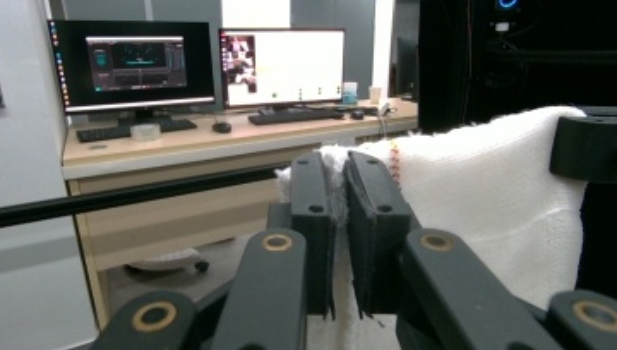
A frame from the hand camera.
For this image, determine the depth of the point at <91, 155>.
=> Around 45.0 inches.
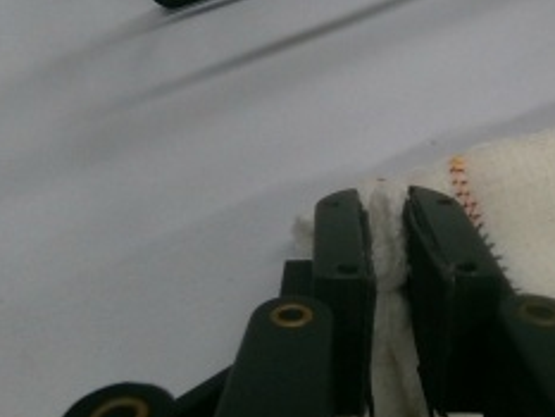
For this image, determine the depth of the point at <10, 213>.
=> Around 4.8 inches.
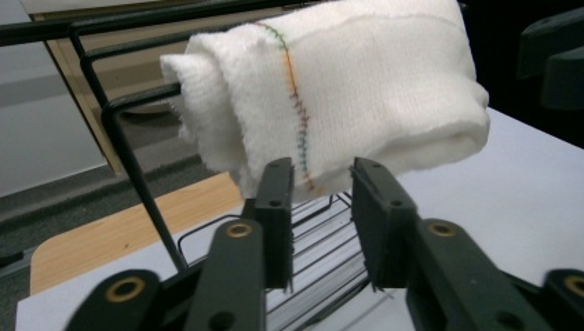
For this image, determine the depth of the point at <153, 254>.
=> Around 13.8 inches.
